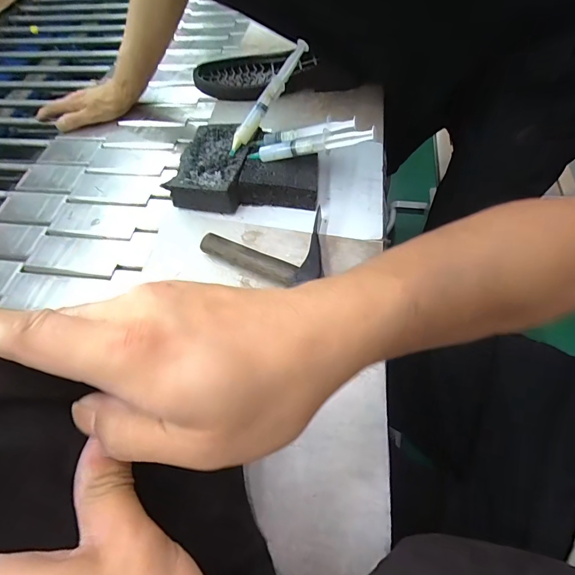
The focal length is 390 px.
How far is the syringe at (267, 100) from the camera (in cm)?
45.1
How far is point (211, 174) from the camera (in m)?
0.45
